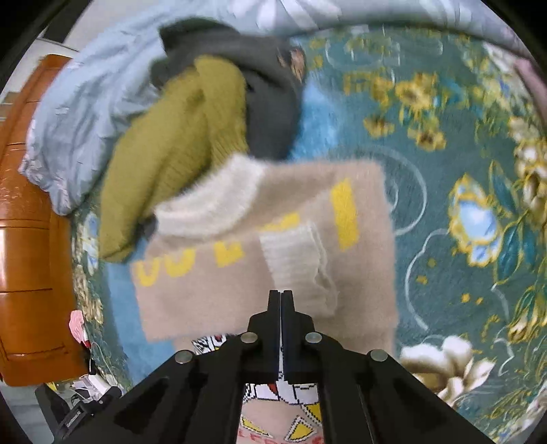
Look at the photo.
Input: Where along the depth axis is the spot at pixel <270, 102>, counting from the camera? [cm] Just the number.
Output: 19.4
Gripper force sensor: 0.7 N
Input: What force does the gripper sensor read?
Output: The gripper force sensor reads 0.7 N.
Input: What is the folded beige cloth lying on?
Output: It is lying on a floral-patterned fabric.
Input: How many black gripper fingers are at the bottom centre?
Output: Two
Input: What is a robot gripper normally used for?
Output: Grasping and holding objects
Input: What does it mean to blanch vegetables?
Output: Boil briefly, then cool in ice water
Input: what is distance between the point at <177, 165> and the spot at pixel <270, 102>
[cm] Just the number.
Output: 12.9
